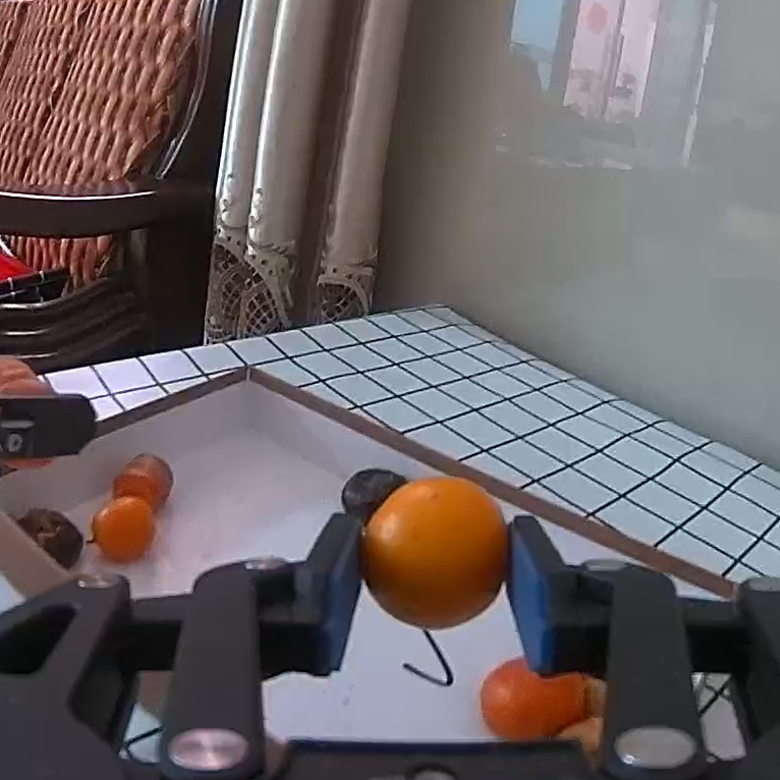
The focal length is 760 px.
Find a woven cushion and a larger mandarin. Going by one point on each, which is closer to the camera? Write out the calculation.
Woven cushion: at (88, 90), depth ≈ 108.0 cm
Larger mandarin: at (435, 552), depth ≈ 13.0 cm
Depths: 13.0 < 108.0
Closer to the camera: larger mandarin
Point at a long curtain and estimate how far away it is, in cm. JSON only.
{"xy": [301, 90], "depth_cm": 75.5}
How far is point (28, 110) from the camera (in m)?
1.291
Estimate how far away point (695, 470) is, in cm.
55.8
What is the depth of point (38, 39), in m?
1.344
